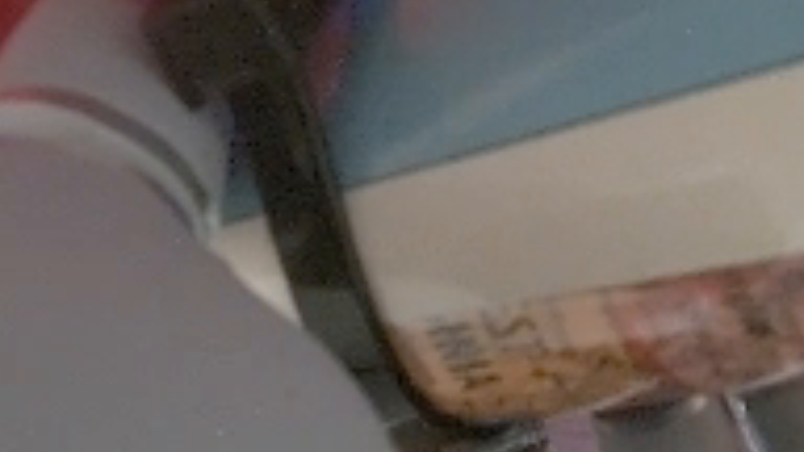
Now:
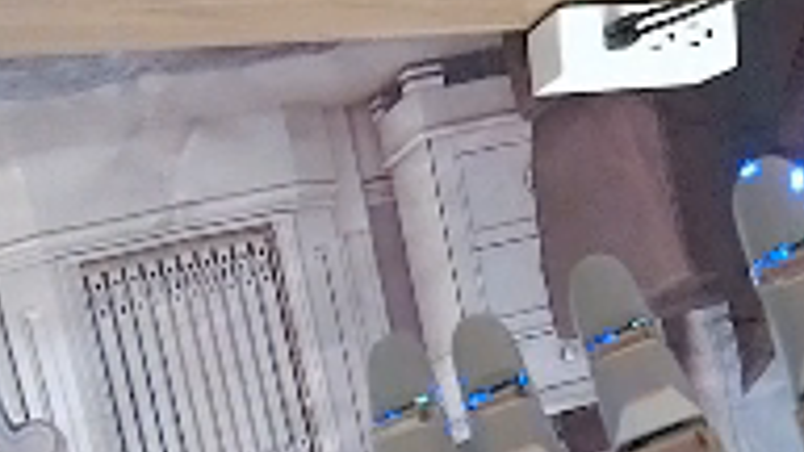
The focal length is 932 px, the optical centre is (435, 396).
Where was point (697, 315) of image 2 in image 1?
out of view
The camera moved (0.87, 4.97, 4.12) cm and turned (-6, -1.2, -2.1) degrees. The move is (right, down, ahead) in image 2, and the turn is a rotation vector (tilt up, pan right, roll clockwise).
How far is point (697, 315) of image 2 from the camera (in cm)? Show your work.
In image 1: out of view, so can't triangulate
Estimated depth ~ 81.9 cm
